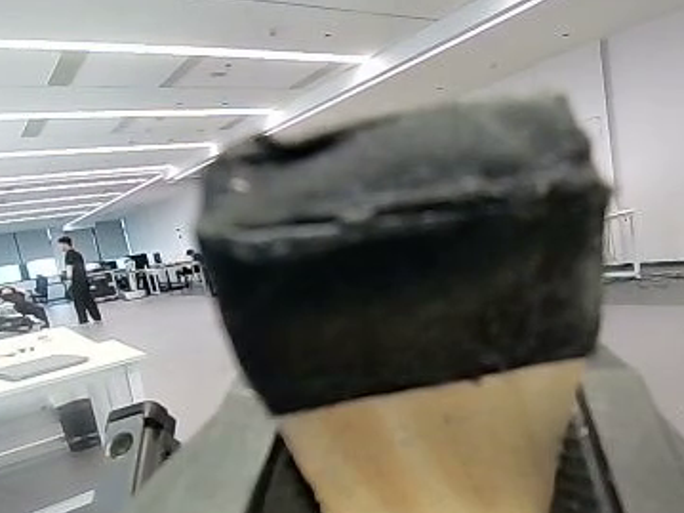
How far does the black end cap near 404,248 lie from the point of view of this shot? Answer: It's roughly 5.5cm from the lens.
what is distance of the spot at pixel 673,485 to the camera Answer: Depth: 5.3cm.
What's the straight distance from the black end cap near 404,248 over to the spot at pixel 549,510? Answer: Roughly 4.3cm.
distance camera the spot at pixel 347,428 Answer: I'd say 6.3cm.
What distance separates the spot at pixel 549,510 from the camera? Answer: The spot at pixel 549,510 sits about 7.0cm away.
